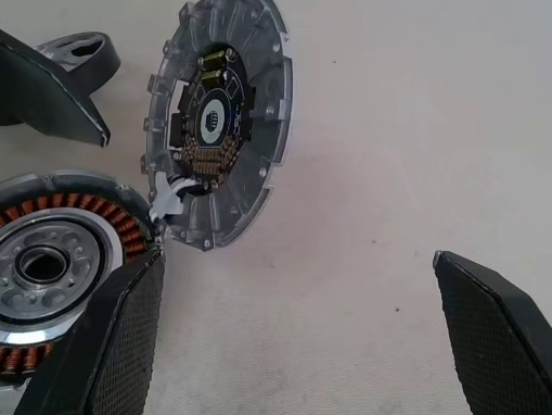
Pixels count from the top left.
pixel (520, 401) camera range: 68 mm
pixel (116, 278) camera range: 80 mm
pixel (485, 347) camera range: 78 mm
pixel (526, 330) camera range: 69 mm
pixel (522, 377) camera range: 67 mm
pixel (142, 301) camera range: 80 mm
